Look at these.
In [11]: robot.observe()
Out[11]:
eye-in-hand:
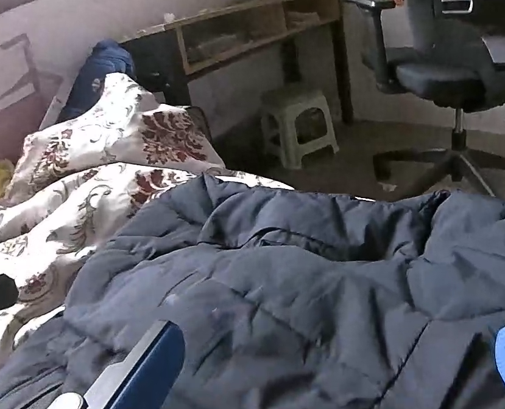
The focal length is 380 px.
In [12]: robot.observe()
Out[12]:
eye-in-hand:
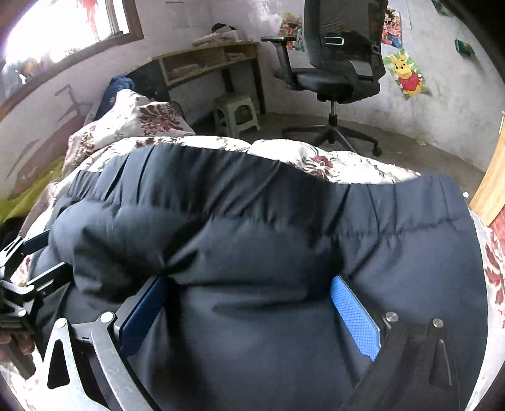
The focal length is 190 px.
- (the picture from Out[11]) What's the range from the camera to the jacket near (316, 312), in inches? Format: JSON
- {"result_in": 10.8}
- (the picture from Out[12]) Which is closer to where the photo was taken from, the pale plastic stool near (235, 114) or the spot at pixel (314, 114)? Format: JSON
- {"result": "pale plastic stool near (235, 114)"}
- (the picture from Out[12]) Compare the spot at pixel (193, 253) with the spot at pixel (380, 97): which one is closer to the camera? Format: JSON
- {"result": "spot at pixel (193, 253)"}
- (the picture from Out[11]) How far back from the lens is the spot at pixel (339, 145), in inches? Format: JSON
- {"result_in": 67.7}
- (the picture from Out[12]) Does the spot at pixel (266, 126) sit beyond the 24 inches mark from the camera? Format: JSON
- {"result": true}
